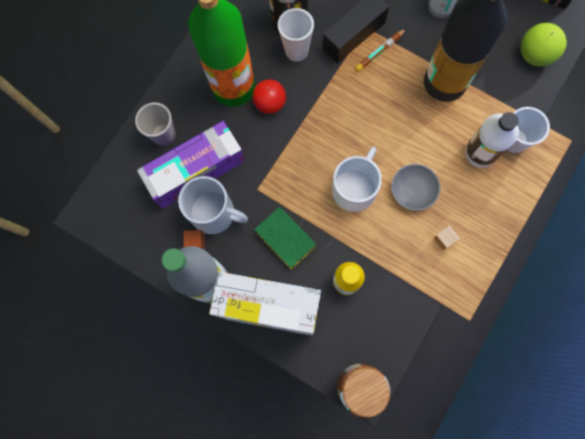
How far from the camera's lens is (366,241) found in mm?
1061

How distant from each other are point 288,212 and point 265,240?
7.6cm

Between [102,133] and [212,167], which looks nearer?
[212,167]

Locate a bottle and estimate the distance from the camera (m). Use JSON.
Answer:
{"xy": [348, 278], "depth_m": 0.946}

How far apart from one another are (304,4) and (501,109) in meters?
0.439

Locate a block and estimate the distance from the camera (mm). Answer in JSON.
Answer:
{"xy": [446, 238], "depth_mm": 1027}

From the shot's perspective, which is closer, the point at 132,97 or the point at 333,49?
the point at 333,49

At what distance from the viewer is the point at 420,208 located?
105.0 cm

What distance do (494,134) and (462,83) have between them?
0.134m

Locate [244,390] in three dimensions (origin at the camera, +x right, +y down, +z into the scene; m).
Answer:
(-0.153, 0.545, 1.778)

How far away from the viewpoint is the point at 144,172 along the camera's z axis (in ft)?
3.388

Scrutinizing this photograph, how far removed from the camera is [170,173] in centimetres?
103.1

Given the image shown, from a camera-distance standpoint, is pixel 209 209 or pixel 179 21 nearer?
pixel 209 209

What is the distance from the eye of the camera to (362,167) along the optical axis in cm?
106.4

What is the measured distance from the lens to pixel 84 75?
6.672ft

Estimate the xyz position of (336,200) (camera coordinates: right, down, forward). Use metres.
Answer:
(0.084, -0.036, 1.062)

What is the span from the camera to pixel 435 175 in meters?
1.059

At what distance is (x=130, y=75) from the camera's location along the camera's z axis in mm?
2029

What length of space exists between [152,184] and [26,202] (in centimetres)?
112.5
